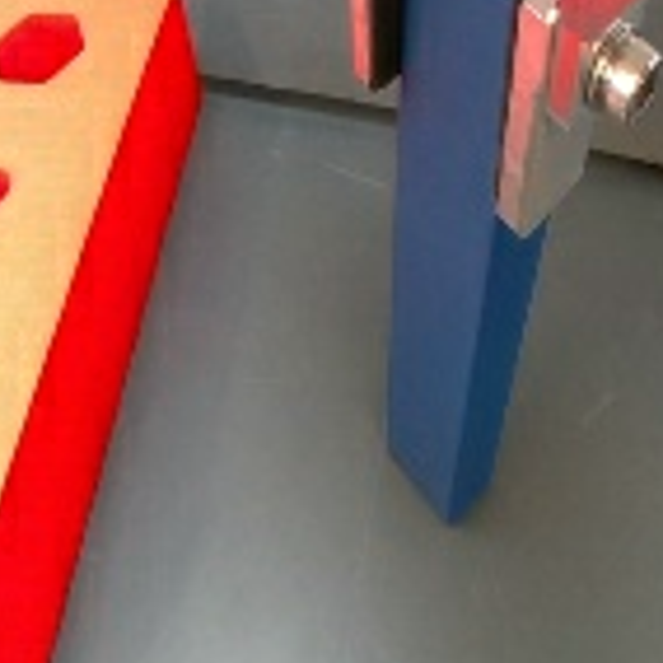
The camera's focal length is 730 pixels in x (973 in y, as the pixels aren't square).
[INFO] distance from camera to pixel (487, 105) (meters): 0.135
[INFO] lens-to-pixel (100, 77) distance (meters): 0.277
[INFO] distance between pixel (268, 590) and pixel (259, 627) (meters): 0.009
